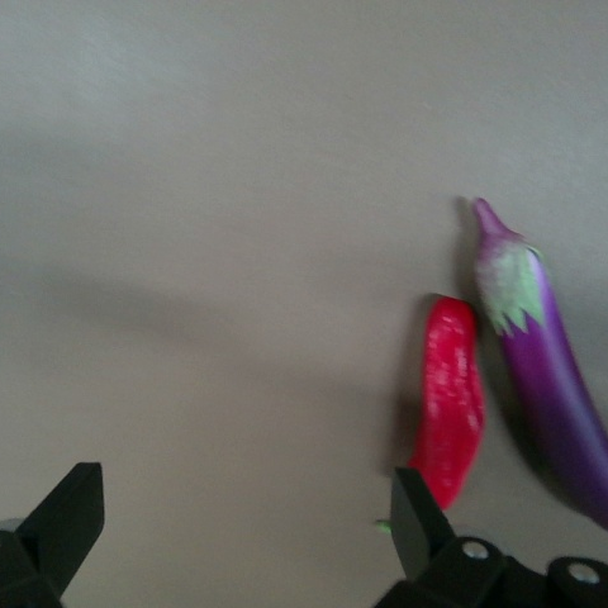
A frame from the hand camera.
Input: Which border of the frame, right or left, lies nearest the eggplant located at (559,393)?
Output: right
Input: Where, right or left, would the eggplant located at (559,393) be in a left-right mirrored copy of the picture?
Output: left
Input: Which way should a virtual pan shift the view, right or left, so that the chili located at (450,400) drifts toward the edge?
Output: left
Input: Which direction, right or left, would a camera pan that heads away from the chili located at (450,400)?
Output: left
